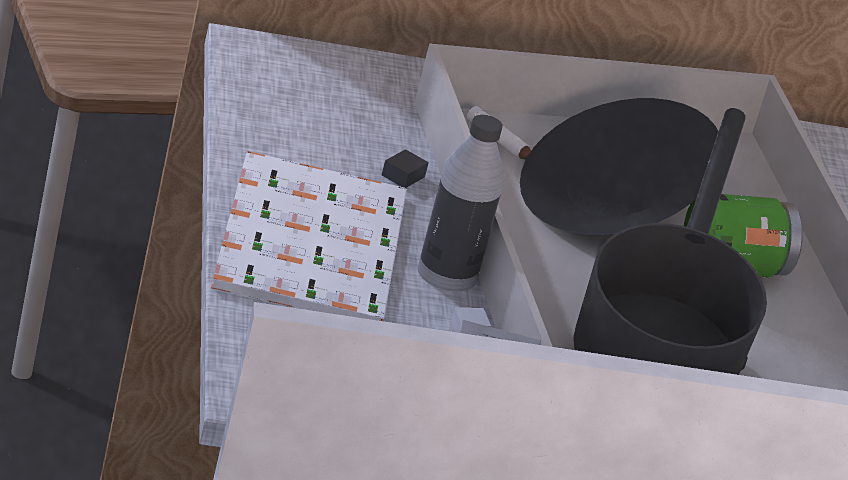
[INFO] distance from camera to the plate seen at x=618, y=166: 10.7 ft
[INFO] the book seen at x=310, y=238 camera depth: 10.0 ft
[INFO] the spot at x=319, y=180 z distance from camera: 10.4 ft
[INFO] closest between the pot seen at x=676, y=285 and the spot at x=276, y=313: The spot at x=276, y=313
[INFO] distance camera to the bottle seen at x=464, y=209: 9.9 ft
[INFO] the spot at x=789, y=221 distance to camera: 10.4 ft
